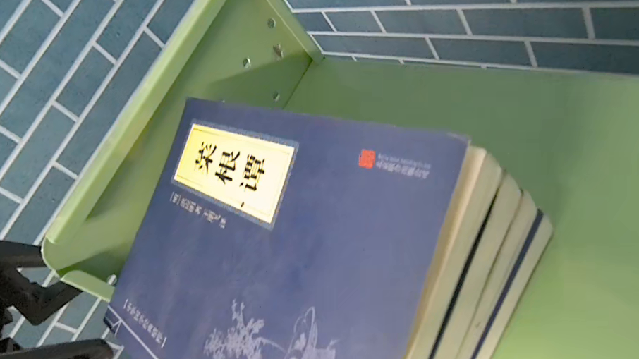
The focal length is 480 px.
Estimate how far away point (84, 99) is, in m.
0.65
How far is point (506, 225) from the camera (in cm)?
16.4
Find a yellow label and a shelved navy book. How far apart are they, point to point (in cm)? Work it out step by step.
Yellow label: pixel (233, 166), depth ≈ 22.4 cm
Shelved navy book: pixel (337, 247), depth ≈ 17.1 cm
Difference across the image ≈ 5.6 cm
Depth difference = 22.4 − 17.1 = 5.3 cm
Total distance = √(difference across the image² + depth difference²) = √(5.6² + 5.3²) = 7.7 cm
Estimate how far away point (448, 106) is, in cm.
24.7
